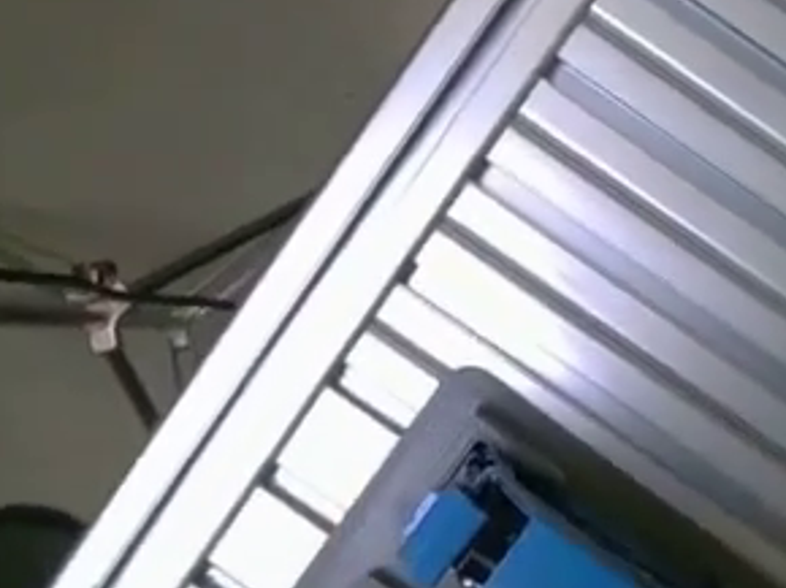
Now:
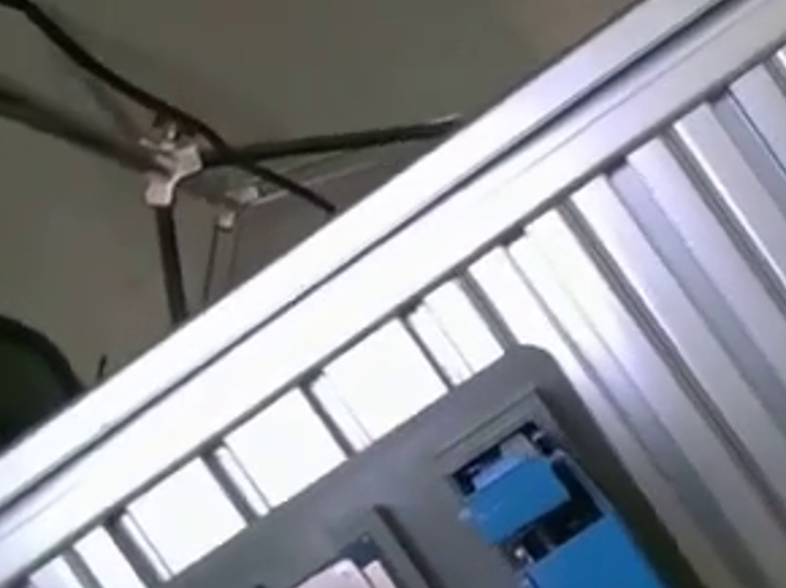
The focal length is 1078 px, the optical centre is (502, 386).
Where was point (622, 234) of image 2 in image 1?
[511, 233]
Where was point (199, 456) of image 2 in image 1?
[192, 583]
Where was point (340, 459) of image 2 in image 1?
[322, 539]
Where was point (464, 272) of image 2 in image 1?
[375, 321]
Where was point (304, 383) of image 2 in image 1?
[265, 478]
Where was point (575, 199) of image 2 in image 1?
[454, 214]
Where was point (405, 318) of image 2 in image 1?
[336, 384]
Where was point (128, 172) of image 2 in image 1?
[68, 330]
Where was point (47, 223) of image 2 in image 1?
[20, 402]
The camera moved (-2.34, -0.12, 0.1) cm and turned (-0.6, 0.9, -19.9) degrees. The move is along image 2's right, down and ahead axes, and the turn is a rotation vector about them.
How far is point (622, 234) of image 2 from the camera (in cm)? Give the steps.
In image 1: (511, 233)
Lens distortion: small
Without the rotation = (511, 233) rotated by (0.6, -0.9, 19.9) degrees = (548, 231)
Shift in x = 548 - 622 = -74 px
Pixels from centre = 548 - 502 = 46 px
Depth = (focal length * move right - pixels from centre * move ahead) / shift = (1078 * (-2.34) - 46 * 0.1) / (-74) = (-2522.52 - 4.6) / (-74) = -2527.12 / (-74) = 34.2 cm
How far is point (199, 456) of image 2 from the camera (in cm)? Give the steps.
In image 1: (192, 583)
Lens distortion: small
Without the rotation = (192, 583) rotated by (0.6, -0.9, 19.9) degrees = (127, 452)
Shift in x = 127 - 199 = -72 px
Pixels from centre = 127 - 502 = -375 px
Depth = (focal length * move right - pixels from centre * move ahead) / shift = (1078 * (-2.34) - (-375) * 0.1) / (-72) = (-2522.52 - (-37.5)) / (-72) = -2485.02 / (-72) = 34.5 cm
